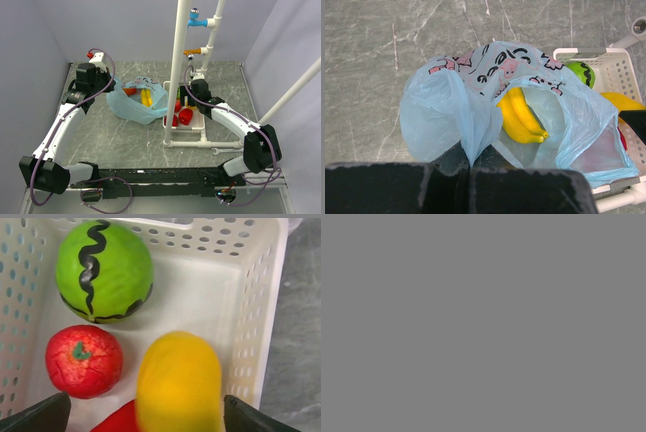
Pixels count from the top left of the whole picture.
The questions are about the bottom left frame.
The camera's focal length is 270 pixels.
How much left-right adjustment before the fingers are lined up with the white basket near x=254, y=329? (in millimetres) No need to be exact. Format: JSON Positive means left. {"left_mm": -79}
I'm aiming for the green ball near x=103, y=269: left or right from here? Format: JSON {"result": "left"}
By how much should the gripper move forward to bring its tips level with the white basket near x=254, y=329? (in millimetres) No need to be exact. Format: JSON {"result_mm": 69}
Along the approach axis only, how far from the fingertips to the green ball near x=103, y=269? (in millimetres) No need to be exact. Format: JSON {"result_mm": 96}
